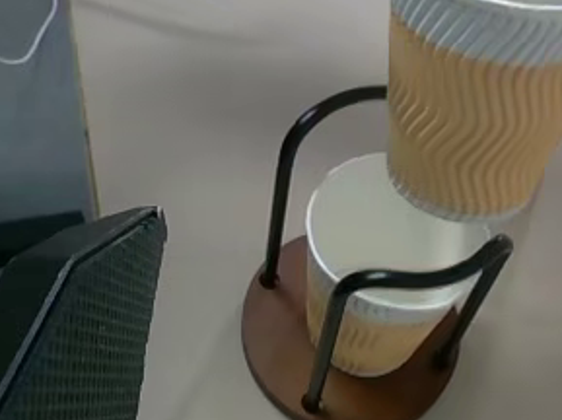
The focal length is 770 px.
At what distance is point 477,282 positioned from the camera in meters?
0.31

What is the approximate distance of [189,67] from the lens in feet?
1.51

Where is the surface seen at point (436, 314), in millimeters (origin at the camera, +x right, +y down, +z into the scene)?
(61, 41, 303)

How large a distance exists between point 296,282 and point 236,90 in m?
0.13

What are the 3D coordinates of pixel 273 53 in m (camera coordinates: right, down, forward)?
(-0.005, -0.097, 0.471)

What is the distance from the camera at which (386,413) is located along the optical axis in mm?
352

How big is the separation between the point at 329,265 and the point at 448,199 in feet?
0.18

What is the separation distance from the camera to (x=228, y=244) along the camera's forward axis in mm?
397

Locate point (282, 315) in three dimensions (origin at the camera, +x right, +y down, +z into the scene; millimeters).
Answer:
(2, 50, 373)

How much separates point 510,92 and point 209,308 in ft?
0.67

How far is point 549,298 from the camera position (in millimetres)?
394

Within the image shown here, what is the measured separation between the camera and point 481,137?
23.3cm

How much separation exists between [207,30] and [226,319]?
196mm

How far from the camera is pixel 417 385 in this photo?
35.9 centimetres

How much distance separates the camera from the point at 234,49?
47.1cm

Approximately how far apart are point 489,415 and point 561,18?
0.22m

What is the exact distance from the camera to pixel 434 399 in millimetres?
358

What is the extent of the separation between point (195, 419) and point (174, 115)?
17.2 centimetres
